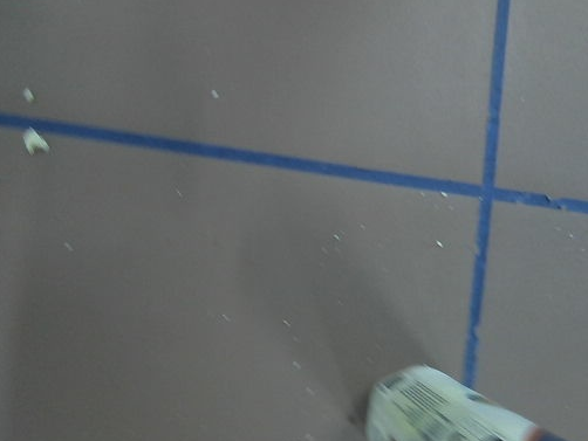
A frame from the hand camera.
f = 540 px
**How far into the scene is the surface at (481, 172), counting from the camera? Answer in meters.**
0.418 m.

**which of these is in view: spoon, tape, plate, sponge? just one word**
tape

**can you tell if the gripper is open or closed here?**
no, the gripper's jaws can't be clearly made out in this photo.

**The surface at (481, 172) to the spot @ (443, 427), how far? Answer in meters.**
0.223 m.

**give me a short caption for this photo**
blue lines and pale crumbs on a grey-brown surface

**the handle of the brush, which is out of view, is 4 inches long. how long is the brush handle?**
4 inches

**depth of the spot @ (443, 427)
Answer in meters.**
0.256 m.

